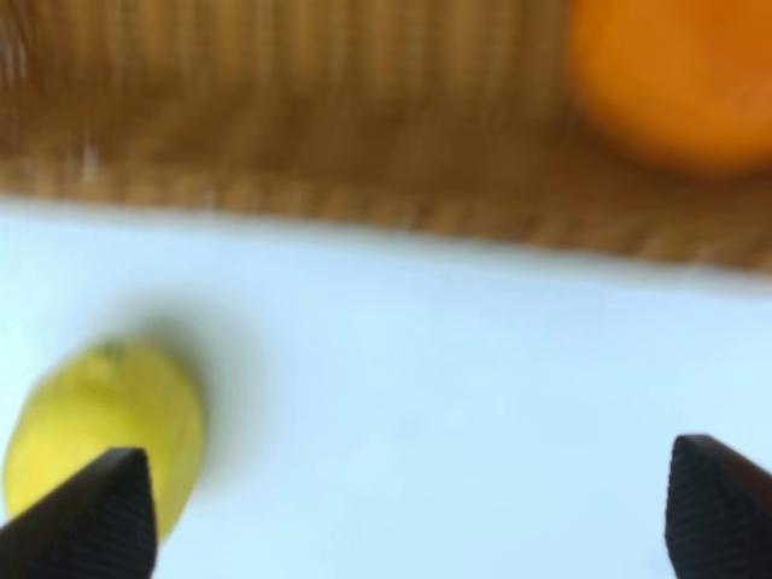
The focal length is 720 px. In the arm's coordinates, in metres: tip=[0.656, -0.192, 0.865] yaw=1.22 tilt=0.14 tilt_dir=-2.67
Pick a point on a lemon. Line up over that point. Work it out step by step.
Lemon: pixel (103, 427)
Spot straight below the gripper: (436, 253)
Error right in the image ≈ -0.113 m
Error up in the image ≈ -0.053 m
Image right, in the arm's axes = (cos(yaw), sin(yaw)) = (cos(1.22), sin(1.22)) = (0.344, 0.939)
Image up, in the arm's axes = (-sin(yaw), cos(yaw)) = (-0.939, 0.344)
Move = error right · image right + error up · image up = -0.113 · (0.344, 0.939) + (-0.053) · (-0.939, 0.344) = (0.011, -0.124) m
New position = tip + move = (0.656, -0.192) + (0.011, -0.124) = (0.667, -0.316) m
Length of the move = √(0.011² + (-0.124)²) = 0.124 m
Lined up before the move (within 0.02 m)? 0.124 ≥ 0.02, so no
